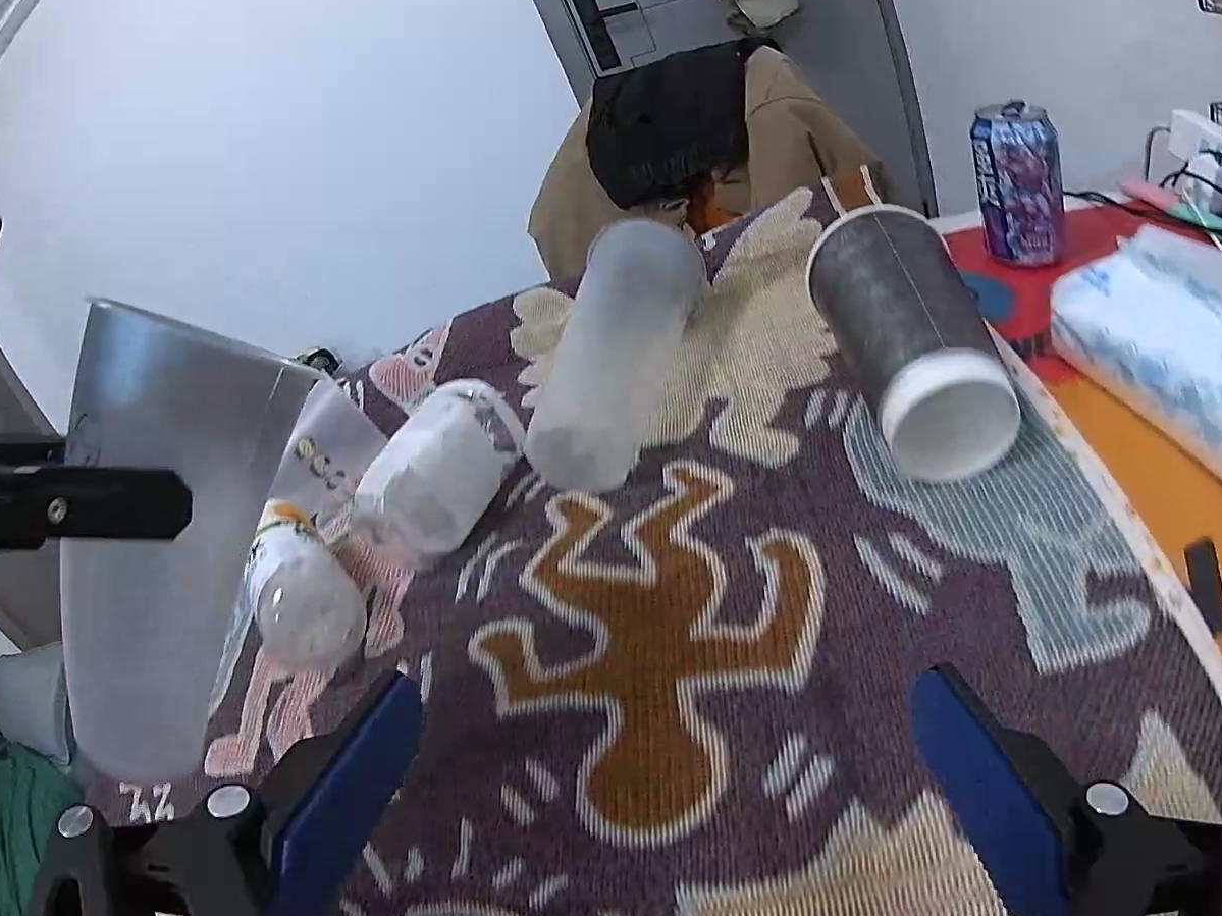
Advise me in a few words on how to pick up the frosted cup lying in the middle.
Grip its sides gently to avoid crushing.
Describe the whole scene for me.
Several cups and pale containers lie on a purple cloth patterned with cartoon figures, and another frosted cup stands out at the left beside a black gripper-like part. To the right, a drinks can and a soft white-and-blue packet sit on a red and orange surface. Behind, brown and black fabric is draped in front of a grey door.
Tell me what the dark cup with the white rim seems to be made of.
It seems to be made of paper or card.
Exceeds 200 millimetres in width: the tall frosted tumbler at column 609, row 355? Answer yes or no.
No.
